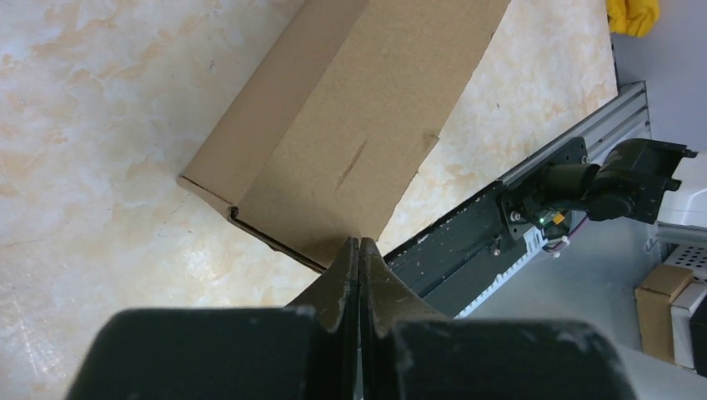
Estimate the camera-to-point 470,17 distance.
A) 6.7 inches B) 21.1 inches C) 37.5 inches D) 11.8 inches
A
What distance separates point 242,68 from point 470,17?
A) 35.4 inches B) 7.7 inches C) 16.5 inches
B
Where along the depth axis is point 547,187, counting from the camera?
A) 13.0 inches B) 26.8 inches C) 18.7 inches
C
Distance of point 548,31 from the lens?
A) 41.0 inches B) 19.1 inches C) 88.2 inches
B
